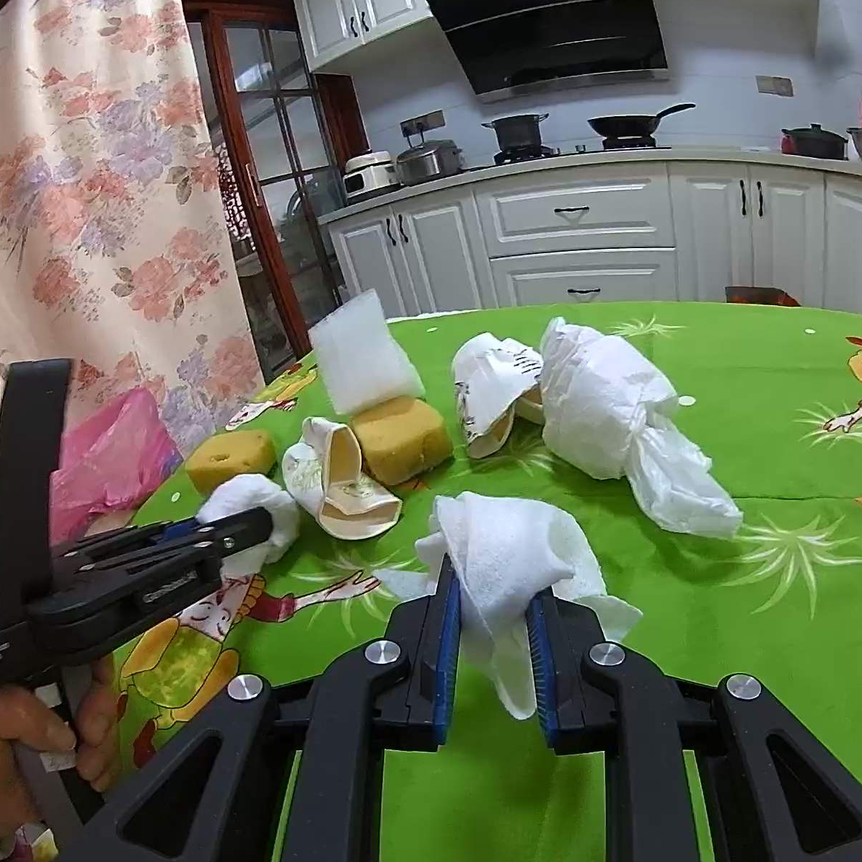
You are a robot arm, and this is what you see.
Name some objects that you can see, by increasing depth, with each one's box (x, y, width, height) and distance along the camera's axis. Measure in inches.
- yellow sponge: [350, 397, 102, 90], 9.8 in
- crumpled paper cup: [452, 333, 91, 126], 10.0 in
- white plastic bag: [309, 290, 115, 127], 10.5 in
- yellow sponge: [185, 430, 91, 65], 11.3 in
- black frying pan: [588, 103, 108, 36], 51.3 in
- black cooking pot: [482, 113, 67, 38], 58.0 in
- white rice cooker: [343, 151, 58, 54], 67.4 in

